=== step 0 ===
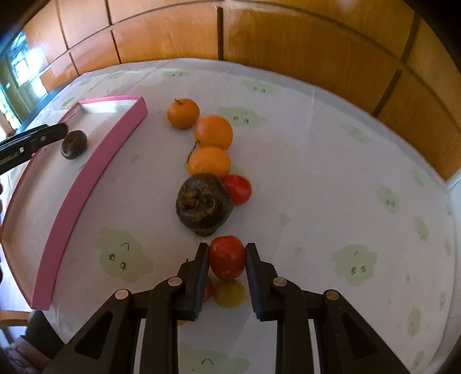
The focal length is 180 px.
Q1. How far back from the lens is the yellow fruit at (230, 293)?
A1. 0.121 meters or so.

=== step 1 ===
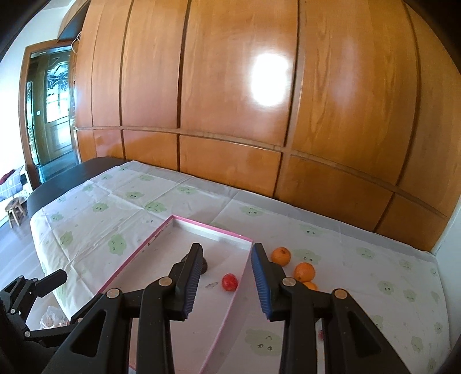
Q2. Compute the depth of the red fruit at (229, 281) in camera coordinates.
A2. It's about 0.265 meters away.

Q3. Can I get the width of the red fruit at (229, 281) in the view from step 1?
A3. Roughly 0.028 meters.

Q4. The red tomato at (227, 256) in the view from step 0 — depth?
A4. It's 0.103 meters away.

